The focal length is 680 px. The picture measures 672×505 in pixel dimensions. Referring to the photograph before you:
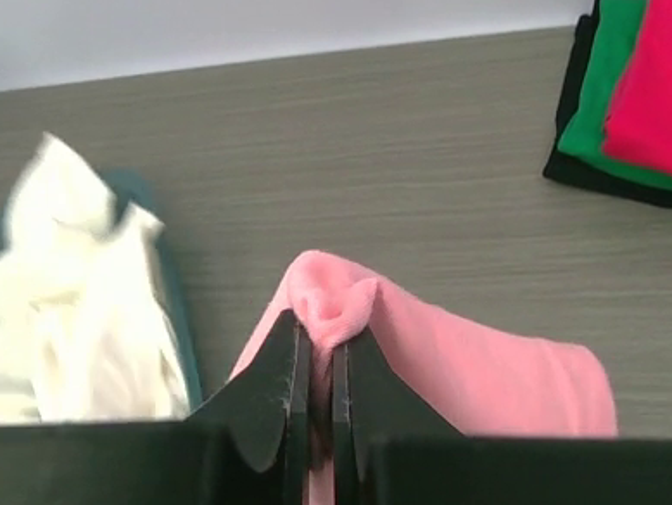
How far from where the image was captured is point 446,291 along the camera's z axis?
0.600 meters

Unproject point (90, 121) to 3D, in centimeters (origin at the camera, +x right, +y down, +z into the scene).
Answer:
(-30.5, -16.3, 84.0)

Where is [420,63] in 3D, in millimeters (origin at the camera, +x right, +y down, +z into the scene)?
(94, -210, 747)

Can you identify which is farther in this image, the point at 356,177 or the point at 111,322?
the point at 356,177

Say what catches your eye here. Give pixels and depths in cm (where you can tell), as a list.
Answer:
- black folded t-shirt (572, 95): 64.0 cm
- salmon-pink cotton t-shirt (474, 388)

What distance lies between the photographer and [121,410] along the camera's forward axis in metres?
0.547

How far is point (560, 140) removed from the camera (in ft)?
1.952

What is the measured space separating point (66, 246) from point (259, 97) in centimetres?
28.8

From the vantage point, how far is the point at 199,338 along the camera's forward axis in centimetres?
64.2

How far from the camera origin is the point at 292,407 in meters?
0.095

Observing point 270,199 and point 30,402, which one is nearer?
point 30,402

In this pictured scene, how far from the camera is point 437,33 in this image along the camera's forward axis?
76.1 centimetres

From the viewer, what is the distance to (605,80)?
1.994 feet

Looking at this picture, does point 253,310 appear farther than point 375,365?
Yes

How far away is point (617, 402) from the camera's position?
516 mm

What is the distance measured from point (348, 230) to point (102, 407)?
272mm

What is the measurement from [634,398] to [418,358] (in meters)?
0.422

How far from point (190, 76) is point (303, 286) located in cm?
75.1
